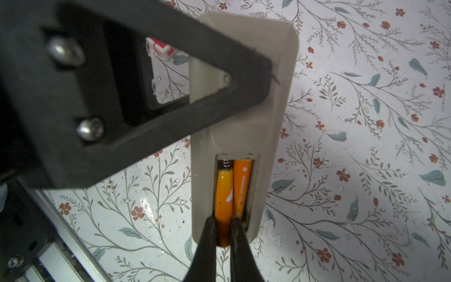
I'd like to know the width of the battery at column 223, row 195. Tell me briefly. Something like 0.010 m.
How far off is the battery at column 223, row 195 from whoever took this picture? Tell me briefly. 0.088 m from the camera.
I'd like to know the distance between the battery at column 223, row 195 and the remote control at column 268, row 122. Tell me briefly. 0.044 m
